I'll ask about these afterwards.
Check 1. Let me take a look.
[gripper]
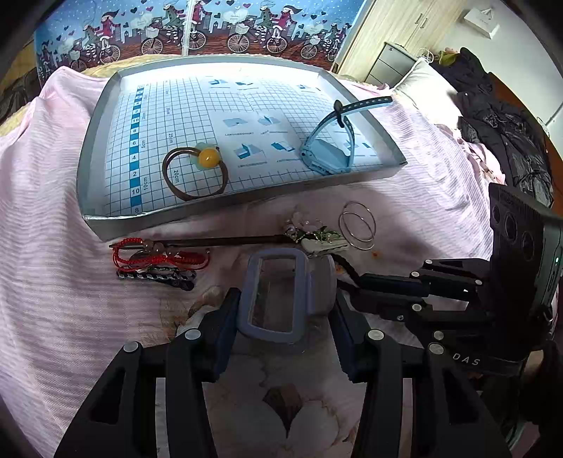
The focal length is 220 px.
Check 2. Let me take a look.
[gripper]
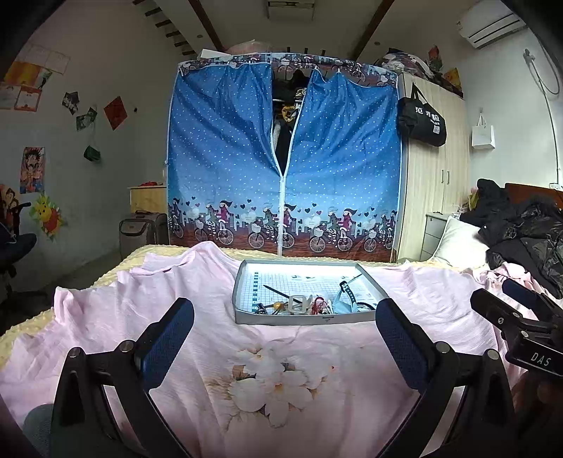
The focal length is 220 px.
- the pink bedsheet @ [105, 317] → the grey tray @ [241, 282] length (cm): 33.7
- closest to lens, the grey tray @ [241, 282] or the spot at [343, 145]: grey tray @ [241, 282]
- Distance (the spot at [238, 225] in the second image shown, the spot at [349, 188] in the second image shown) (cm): 69.0
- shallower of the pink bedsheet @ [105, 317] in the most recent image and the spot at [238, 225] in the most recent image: pink bedsheet @ [105, 317] in the most recent image
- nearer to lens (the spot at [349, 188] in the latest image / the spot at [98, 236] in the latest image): spot at [349, 188] in the latest image
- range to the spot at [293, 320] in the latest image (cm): 39.1
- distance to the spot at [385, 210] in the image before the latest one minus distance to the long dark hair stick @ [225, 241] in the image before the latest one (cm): 7.3
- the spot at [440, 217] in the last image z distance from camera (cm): 113.6
